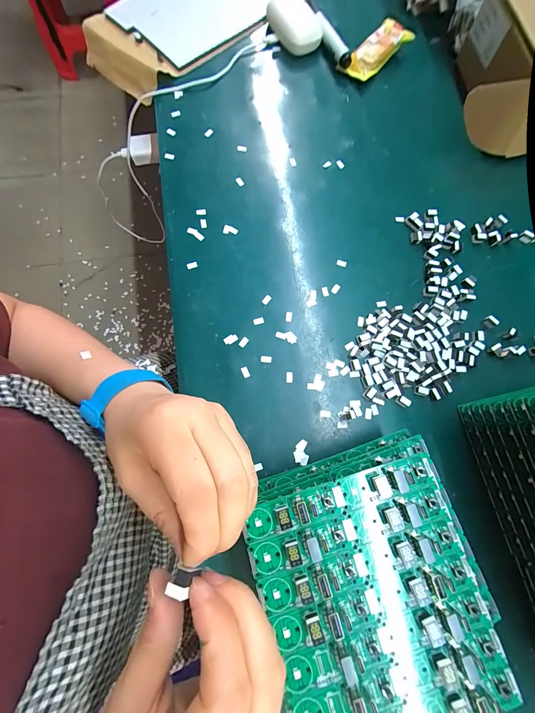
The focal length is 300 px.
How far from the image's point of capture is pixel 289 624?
0.18 metres

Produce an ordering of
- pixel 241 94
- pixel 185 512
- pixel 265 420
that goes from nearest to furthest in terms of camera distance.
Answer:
1. pixel 185 512
2. pixel 265 420
3. pixel 241 94

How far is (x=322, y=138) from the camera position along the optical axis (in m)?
0.40

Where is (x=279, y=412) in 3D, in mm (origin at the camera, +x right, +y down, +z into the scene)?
(13, 61, 319)

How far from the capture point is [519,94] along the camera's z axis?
34.8 cm

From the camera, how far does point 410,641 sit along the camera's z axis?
0.19 m

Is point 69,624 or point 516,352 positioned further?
point 516,352

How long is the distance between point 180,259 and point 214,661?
33.8 centimetres

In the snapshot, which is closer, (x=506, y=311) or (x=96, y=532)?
(x=96, y=532)

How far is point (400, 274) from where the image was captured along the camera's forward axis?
36.1 cm

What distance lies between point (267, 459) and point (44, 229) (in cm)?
123.4

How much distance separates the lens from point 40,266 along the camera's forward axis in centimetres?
103.7

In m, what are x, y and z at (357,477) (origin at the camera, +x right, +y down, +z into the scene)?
(0.063, 0.085, 0.208)

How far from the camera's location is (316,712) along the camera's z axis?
17.5cm

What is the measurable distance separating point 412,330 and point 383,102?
349mm

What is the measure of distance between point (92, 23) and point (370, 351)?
0.59 metres

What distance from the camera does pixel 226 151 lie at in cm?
38.3

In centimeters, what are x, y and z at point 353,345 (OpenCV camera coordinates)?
(9.7, -1.3, 33.4)

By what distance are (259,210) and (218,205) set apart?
52 millimetres

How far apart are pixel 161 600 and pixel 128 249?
115.1 cm

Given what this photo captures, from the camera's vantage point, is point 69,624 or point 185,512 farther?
point 69,624

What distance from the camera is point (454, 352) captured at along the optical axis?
0.33 m

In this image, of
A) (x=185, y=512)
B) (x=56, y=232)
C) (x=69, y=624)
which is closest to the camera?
(x=185, y=512)
